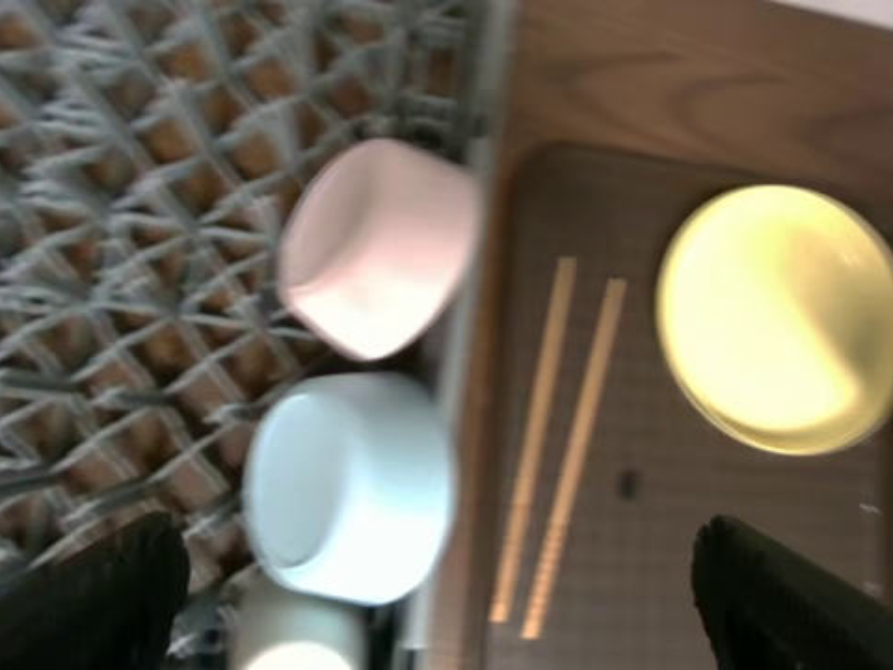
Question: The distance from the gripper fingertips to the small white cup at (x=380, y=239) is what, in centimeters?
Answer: 19.5cm

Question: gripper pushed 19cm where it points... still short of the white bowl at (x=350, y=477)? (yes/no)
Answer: no

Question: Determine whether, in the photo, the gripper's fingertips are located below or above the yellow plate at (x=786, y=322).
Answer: below

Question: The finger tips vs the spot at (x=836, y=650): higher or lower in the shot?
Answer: higher

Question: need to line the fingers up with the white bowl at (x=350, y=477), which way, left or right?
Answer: left

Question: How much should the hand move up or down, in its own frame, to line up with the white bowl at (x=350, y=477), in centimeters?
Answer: down 9.7cm

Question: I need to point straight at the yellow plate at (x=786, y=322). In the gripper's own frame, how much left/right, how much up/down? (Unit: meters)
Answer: right 0.250m, down 0.106m

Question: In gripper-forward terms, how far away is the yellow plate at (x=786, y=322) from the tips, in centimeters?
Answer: 31.6cm

